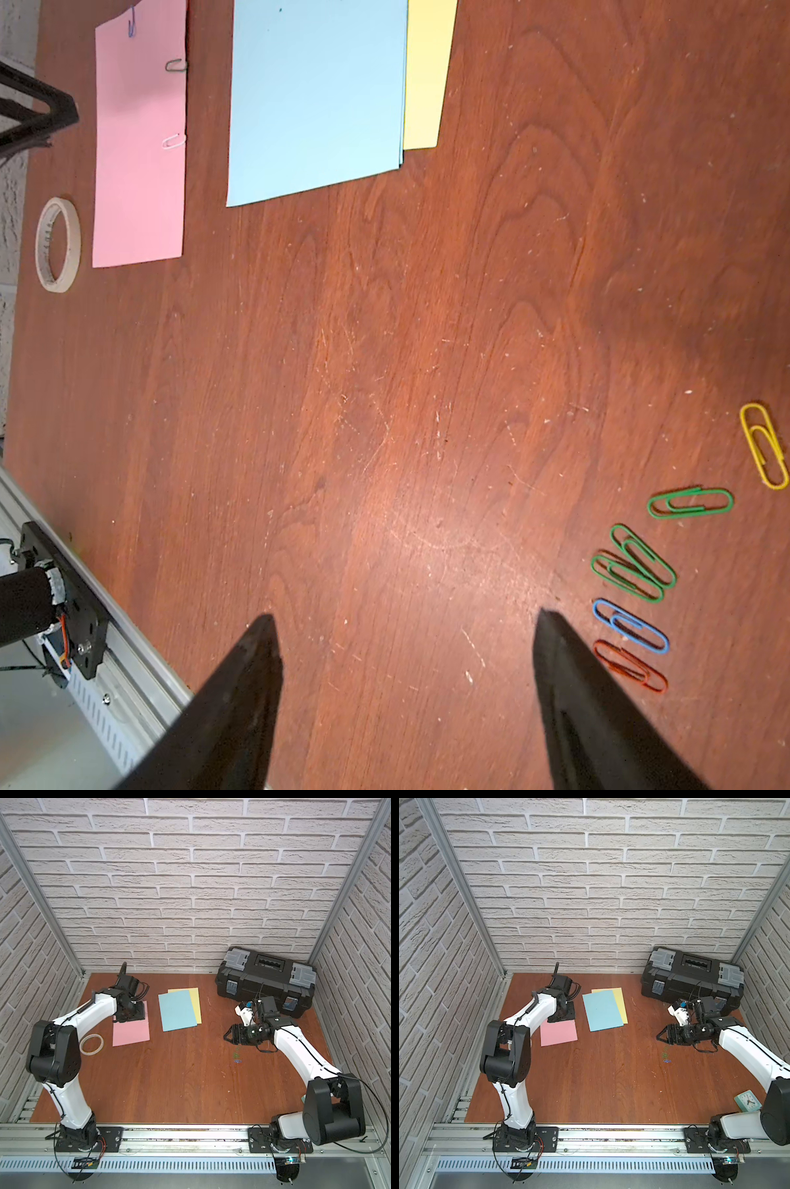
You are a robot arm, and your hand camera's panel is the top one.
1. What's the move from fingertips to the yellow sheet near [427, 75], per gripper axis? [cm] Just the number. Positive means right and up and forward.
(0.6, 12.0, 20.6)
